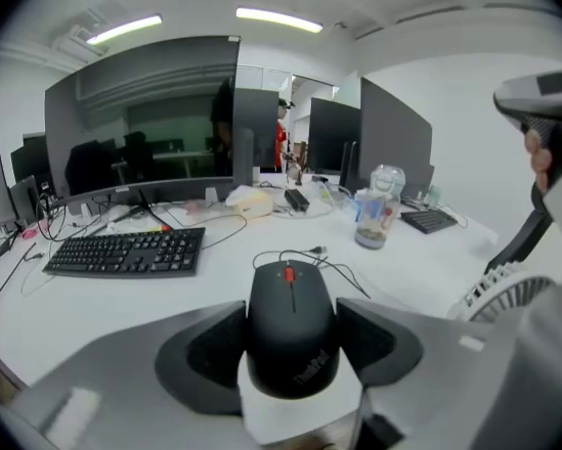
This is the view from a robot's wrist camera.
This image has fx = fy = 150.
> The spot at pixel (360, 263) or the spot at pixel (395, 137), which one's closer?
the spot at pixel (360, 263)
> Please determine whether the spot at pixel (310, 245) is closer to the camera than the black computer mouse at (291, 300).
no
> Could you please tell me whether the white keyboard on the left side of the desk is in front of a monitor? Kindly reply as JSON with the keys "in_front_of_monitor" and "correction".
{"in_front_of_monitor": true, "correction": "The keyboard on the left is black, not white."}
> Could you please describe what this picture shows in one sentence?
A gripper holds a black ThinkPad mouse over a white desk with monitors, keyboards, cables and a clear plastic container in a bright office.
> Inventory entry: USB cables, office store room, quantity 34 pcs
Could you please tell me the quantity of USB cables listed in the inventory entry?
34 pcs
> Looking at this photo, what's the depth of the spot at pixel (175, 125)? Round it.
roughly 11 inches
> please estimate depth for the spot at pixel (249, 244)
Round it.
roughly 12 inches
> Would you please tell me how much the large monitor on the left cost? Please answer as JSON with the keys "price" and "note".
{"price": null, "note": "The photo does not show what the monitor cost, so I can't tell."}
